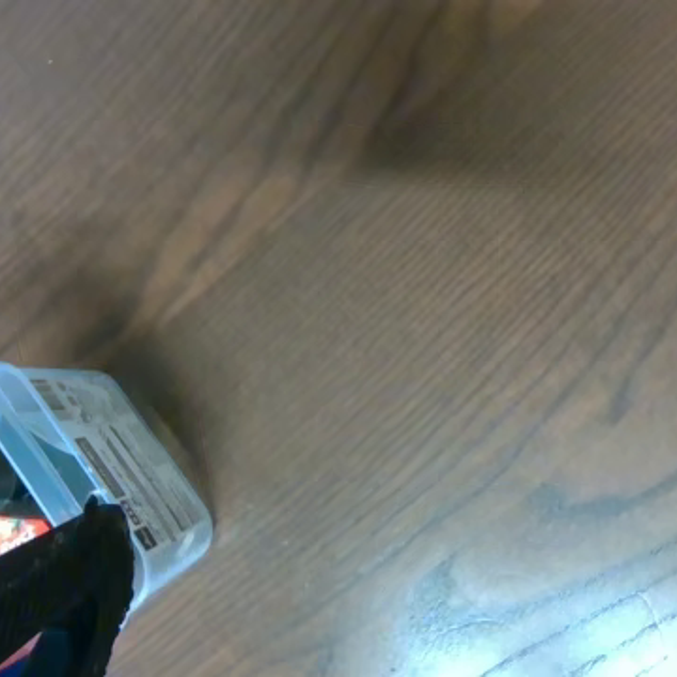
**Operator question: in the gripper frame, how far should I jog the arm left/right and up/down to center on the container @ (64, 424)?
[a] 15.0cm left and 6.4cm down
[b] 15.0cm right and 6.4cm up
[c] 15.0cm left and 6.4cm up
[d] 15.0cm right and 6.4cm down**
[a]

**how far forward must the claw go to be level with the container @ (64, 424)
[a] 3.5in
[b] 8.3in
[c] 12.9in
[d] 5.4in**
[d]

